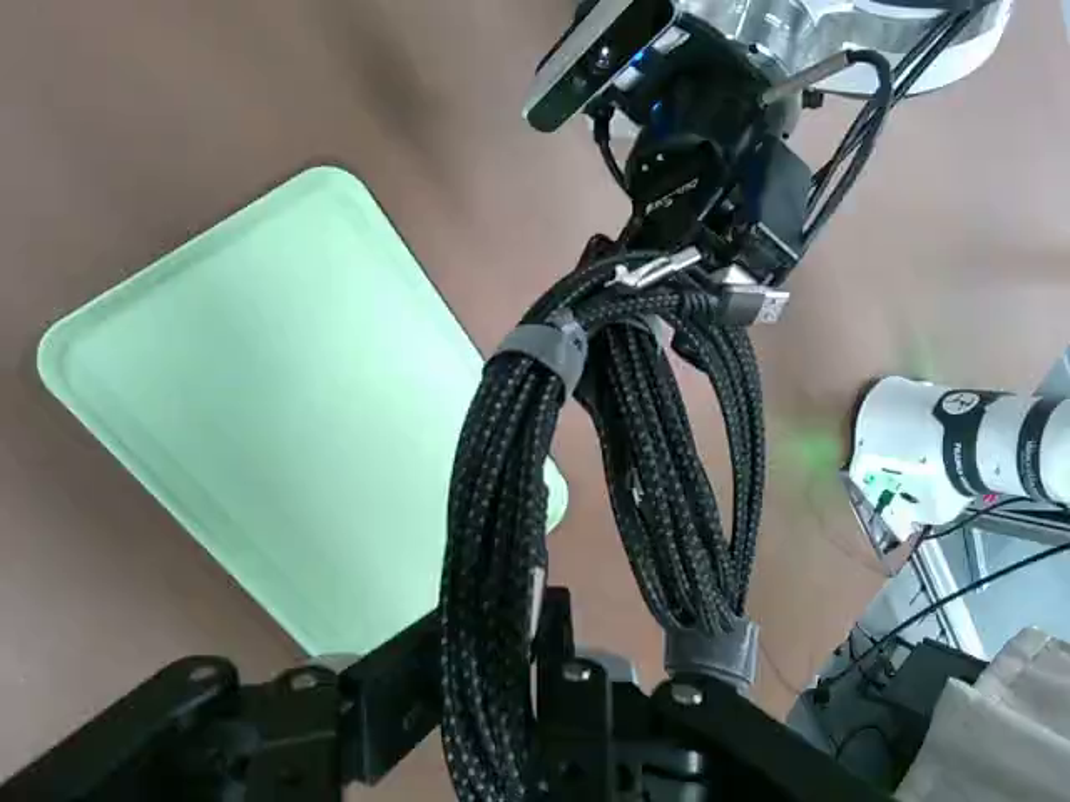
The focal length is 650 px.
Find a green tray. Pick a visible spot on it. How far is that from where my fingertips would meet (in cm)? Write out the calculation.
Where the fingertips would meet: at (503, 620), depth ≈ 15.6 cm
Green tray: at (280, 376), depth ≈ 51.2 cm
Forward = object depth − fingertip depth = 51.2 − 15.6 = 35.6 cm
Right of the fingertips ≈ -19.6 cm
Down from the fingertips ≈ -7.7 cm
Distance = √(forward² + right² + down²) = √(35.6² + (-19.6)² + (-7.7)²) = 41.4 cm
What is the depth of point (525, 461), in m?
0.142
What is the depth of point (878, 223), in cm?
82.3
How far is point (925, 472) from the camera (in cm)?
78.7
